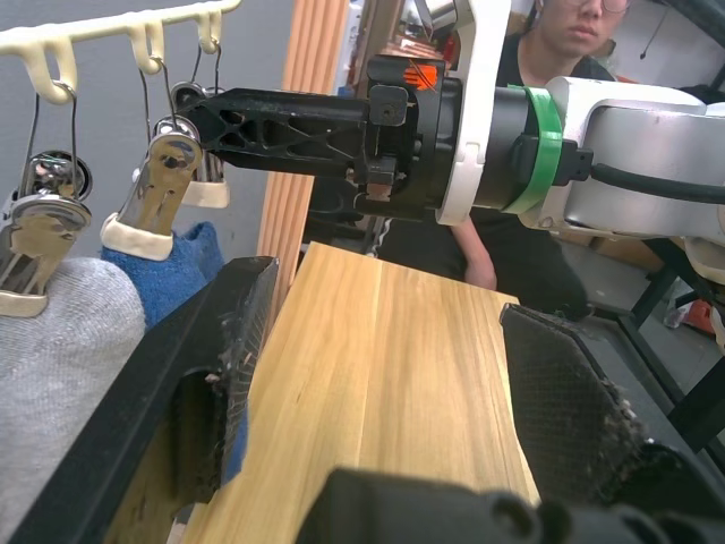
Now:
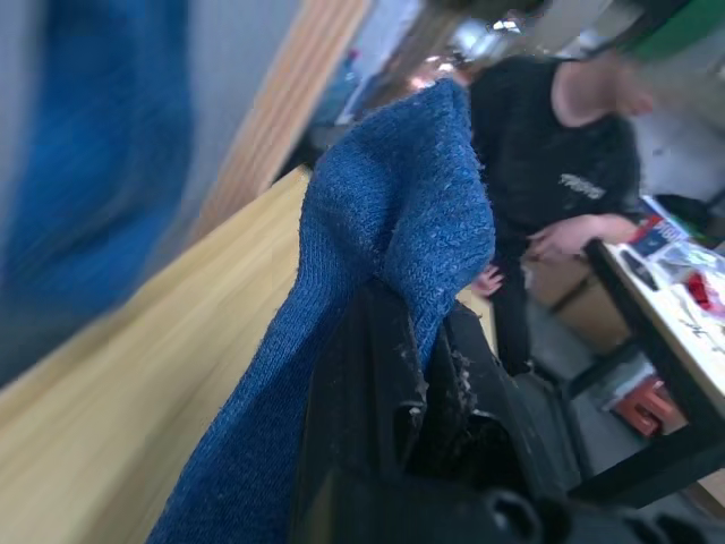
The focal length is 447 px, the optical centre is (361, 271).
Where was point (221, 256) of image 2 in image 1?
[281, 341]
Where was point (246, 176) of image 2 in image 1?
hidden
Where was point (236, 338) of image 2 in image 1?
[318, 408]
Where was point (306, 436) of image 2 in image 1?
on the gripper
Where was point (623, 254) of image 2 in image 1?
hidden
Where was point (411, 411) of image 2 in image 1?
on the gripper
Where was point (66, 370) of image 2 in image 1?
hidden
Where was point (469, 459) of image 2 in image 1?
on the gripper
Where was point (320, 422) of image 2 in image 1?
on the gripper
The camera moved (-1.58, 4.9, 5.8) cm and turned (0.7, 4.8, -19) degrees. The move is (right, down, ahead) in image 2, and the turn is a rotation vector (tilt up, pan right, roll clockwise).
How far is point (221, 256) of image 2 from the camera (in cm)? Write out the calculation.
Same point in image 1: (281, 341)
Lens distortion: small
With the camera's turn undone = (281, 341) rotated by (-0.7, -4.8, 19) degrees = (222, 311)
Parallax in y = 311 - 256 = 55 px
Pixels from centre = 311 - 271 = 40 px
Depth = (focal length * move down - pixels from centre * move ahead) / parallax = (447 * 4.9 - 40 * 5.8) / 55 = (2190.3 - 232) / 55 = 1958.3 / 55 = 35.6 cm
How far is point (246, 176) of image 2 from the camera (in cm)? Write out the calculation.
Same point in image 1: hidden, so can't triangulate
Depth by eye: about 42.0 cm
